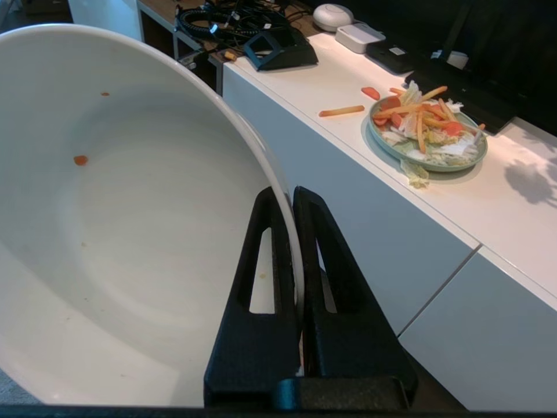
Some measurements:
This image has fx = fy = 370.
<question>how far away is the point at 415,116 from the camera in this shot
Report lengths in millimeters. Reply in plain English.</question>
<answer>643 mm from the camera.</answer>
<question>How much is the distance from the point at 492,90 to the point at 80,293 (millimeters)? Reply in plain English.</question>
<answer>I get 823 mm.</answer>
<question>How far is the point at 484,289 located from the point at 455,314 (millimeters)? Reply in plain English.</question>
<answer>It comes to 80 mm.</answer>
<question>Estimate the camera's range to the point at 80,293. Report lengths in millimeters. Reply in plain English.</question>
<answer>That's 160 mm.</answer>
